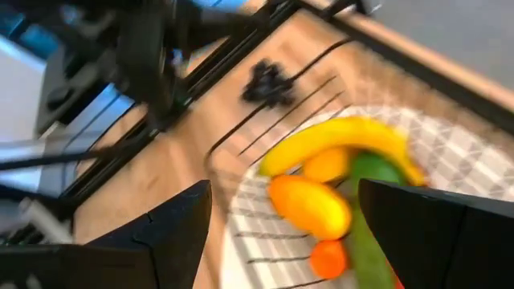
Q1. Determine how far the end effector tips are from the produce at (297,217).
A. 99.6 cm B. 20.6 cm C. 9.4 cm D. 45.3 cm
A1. B.

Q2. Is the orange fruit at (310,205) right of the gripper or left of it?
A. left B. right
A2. B.

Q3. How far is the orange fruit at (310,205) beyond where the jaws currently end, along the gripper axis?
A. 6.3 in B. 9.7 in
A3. A.

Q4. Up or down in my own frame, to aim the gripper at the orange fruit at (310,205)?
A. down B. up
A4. A.

